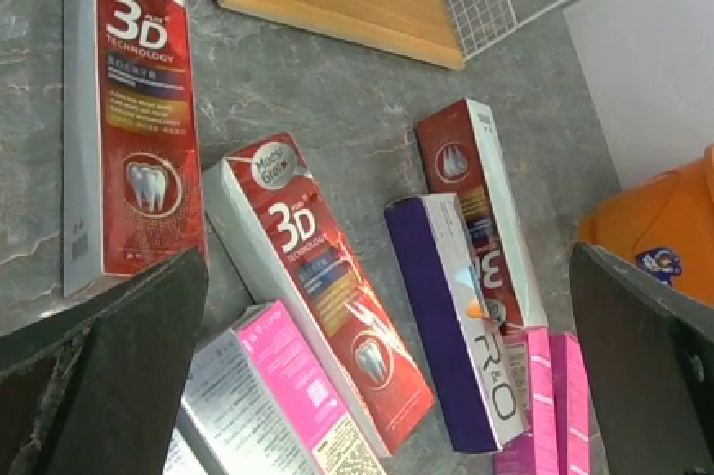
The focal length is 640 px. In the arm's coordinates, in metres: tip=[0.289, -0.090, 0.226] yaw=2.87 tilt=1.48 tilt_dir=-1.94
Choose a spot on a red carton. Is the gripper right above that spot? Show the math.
Red carton: at (283, 240)
Where the gripper would land: (43, 411)
Error right in the picture ≈ 0.090 m
Error up in the picture ≈ 0.102 m
Picture right, in the arm's axes = (cos(yaw), sin(yaw)) = (cos(2.87), sin(2.87)) = (-0.963, 0.268)
Picture up, in the arm's axes = (-sin(yaw), cos(yaw)) = (-0.268, -0.963)
Move = error right × picture right + error up × picture up = 0.090 × (-0.963, 0.268) + 0.102 × (-0.268, -0.963) = (-0.114, -0.074) m
New position = tip + move = (0.289, -0.090) + (-0.114, -0.074) = (0.175, -0.164) m
Distance to move = √((-0.114)² + (-0.074)²) = 0.136 m
Lined up (within 0.02 m)? 0.136 ≥ 0.02, so no
